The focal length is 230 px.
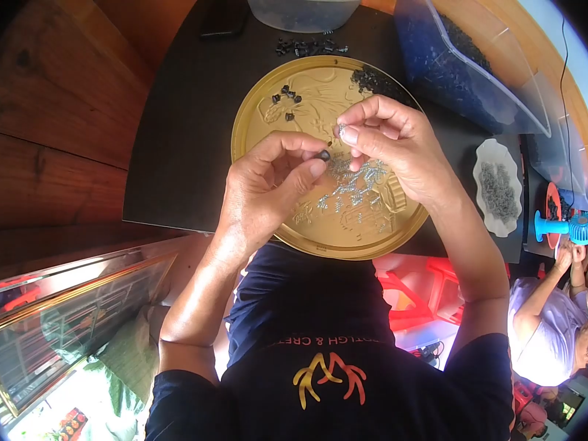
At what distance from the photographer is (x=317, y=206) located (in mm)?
285

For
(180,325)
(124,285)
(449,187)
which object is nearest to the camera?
(449,187)

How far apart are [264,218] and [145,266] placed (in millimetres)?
616

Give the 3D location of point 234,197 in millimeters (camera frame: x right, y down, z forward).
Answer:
(-49, -20, 184)

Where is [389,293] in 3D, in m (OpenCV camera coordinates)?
(0.477, 0.362, 1.017)

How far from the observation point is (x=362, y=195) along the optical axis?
0.29m

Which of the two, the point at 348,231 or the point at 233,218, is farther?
the point at 348,231

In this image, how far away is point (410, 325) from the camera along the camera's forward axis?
1.927 ft

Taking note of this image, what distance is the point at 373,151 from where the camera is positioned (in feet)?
0.58

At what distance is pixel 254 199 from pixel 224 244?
52 mm

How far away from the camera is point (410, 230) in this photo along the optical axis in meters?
0.29

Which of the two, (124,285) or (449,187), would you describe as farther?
(124,285)

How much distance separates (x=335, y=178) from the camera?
0.937ft

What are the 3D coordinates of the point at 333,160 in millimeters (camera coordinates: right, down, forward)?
(51, -78, 285)

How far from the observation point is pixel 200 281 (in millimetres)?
225

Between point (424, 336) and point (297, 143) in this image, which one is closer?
point (297, 143)

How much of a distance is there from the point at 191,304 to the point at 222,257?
3.74 inches

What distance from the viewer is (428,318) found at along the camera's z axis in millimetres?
604

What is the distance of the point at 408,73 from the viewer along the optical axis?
0.28 m

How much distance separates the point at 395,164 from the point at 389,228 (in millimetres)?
139

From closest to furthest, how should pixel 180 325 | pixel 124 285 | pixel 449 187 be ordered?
pixel 449 187, pixel 180 325, pixel 124 285

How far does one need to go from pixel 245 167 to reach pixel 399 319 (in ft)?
2.11

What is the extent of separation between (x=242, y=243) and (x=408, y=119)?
0.617 feet
